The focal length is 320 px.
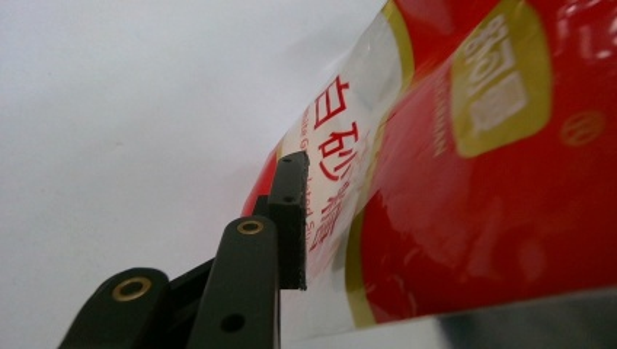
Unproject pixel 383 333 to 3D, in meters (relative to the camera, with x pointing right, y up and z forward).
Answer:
(0.049, -0.104, 0.206)

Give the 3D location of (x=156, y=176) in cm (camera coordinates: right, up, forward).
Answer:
(-9.6, -0.1, 19.9)

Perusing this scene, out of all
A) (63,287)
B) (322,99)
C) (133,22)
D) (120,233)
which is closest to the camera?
(322,99)

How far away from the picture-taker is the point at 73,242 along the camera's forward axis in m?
0.166

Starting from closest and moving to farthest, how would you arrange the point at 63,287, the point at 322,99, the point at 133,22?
the point at 322,99, the point at 63,287, the point at 133,22

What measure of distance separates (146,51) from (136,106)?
5.4 centimetres

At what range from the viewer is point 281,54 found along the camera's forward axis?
0.293m

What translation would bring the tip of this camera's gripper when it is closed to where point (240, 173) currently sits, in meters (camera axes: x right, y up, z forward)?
(-0.057, 0.003, 0.110)

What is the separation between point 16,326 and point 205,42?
0.731 feet

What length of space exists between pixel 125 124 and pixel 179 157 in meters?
0.041

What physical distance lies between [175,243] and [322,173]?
11.9cm

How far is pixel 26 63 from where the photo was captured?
201 millimetres

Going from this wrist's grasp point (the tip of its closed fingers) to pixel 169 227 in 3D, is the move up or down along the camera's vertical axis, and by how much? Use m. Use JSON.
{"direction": "down", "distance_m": 0.030}

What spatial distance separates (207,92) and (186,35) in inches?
2.39

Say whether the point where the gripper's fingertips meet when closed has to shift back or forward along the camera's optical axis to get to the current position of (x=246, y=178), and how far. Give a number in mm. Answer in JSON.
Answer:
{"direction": "forward", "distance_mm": 110}

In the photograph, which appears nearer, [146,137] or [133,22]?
[146,137]

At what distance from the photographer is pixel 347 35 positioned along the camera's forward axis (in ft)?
1.130

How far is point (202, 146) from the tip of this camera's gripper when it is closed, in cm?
13.9

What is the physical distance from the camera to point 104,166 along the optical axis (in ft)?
0.621

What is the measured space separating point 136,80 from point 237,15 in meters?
0.123

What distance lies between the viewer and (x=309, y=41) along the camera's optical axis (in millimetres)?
316

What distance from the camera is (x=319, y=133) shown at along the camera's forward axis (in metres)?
0.118

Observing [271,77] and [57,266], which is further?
[271,77]

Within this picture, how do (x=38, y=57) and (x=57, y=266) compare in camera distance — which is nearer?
(x=57, y=266)

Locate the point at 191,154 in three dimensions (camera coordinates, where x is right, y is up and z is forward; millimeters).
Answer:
(-79, 13, 214)

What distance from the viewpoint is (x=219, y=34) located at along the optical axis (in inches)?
10.86

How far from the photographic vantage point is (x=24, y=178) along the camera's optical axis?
171 mm
